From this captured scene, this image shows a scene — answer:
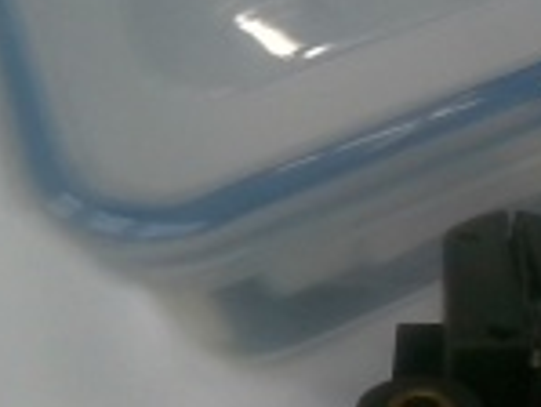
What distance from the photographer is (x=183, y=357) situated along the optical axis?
13.7cm

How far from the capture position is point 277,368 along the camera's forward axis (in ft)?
0.43

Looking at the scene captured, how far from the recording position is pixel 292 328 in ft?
0.44

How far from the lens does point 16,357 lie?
14.3 centimetres

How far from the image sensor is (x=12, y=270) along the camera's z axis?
0.15m

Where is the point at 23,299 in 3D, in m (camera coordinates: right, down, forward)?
(-0.042, 0.017, 0.149)

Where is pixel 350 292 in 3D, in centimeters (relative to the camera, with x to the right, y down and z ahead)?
(1.3, 1.5, 13.0)

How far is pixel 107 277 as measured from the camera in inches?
5.84

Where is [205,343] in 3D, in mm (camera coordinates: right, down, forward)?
(-10, 24, 137)

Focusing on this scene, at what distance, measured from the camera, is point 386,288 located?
0.13 m

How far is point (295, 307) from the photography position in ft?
0.42

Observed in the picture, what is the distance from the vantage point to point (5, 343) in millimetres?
145
